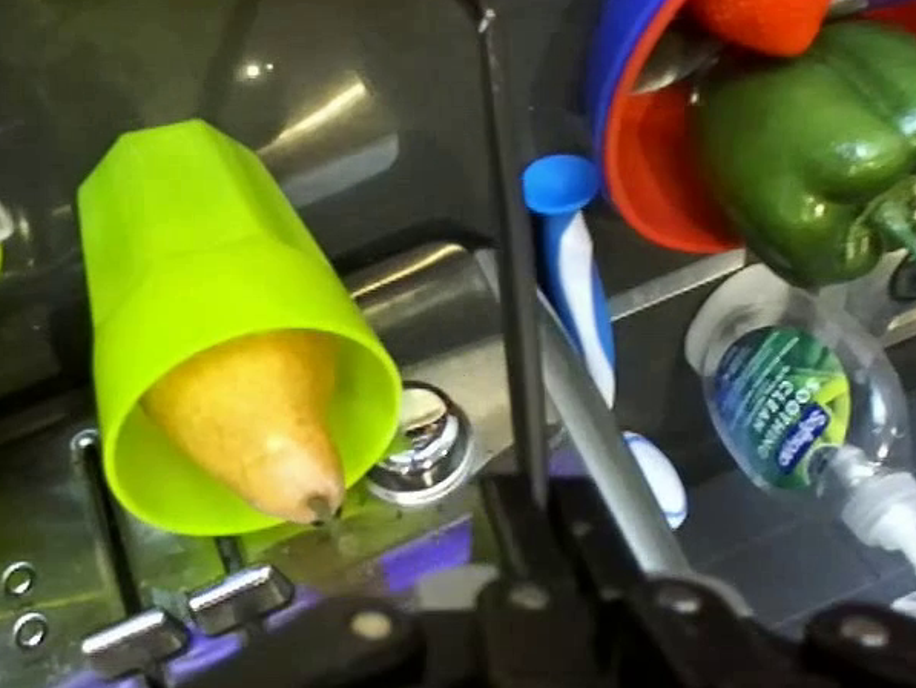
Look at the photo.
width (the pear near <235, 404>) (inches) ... 1.7
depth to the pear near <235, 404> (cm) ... 29.2
